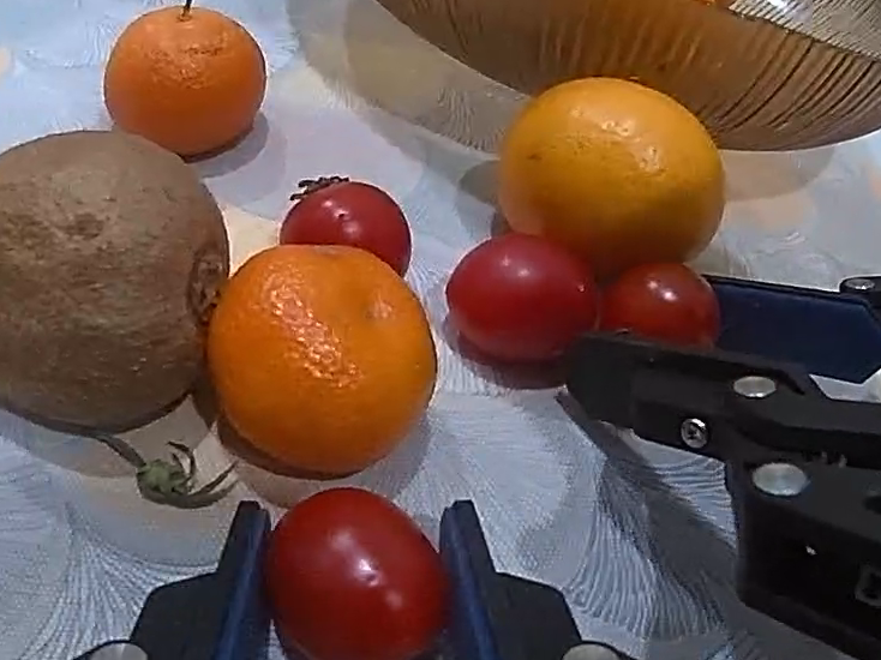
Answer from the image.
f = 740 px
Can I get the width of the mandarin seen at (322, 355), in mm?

39

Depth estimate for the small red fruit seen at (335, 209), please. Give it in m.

0.152

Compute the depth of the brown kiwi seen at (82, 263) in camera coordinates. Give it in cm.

11.1

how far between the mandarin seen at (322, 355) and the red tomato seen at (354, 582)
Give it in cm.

3.7

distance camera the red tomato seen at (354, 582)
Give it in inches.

4.1

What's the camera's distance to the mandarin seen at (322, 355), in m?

0.119

